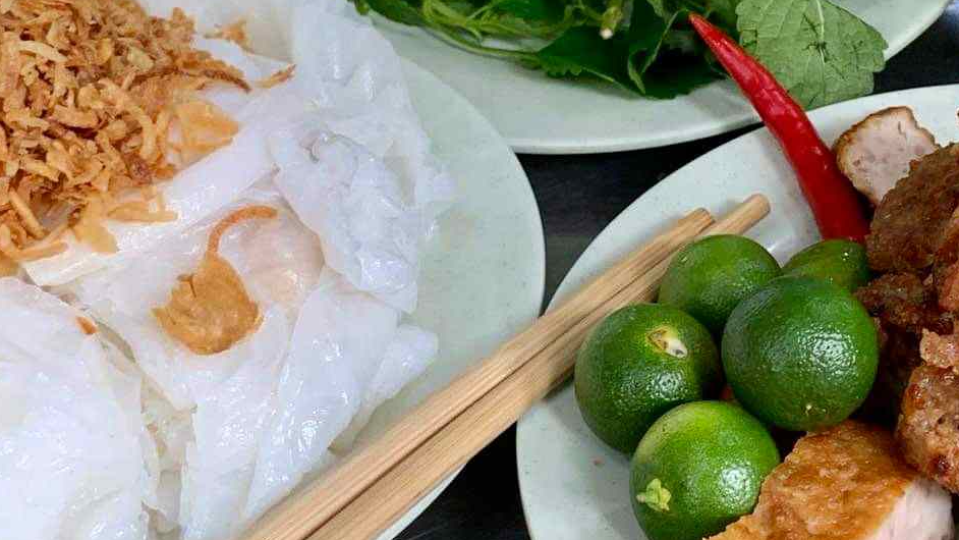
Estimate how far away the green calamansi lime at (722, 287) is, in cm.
28.2
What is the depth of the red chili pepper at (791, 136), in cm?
32.5
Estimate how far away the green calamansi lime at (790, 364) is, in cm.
25.1
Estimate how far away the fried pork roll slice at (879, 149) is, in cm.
32.0
